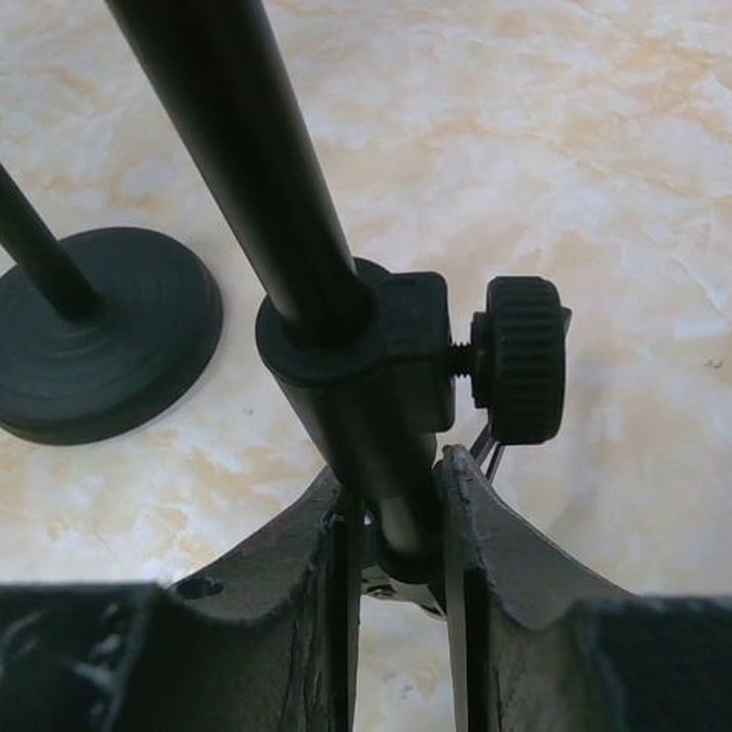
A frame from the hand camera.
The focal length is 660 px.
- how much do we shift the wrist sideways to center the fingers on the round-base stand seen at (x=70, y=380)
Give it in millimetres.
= left: 139
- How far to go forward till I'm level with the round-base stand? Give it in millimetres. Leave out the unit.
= 88
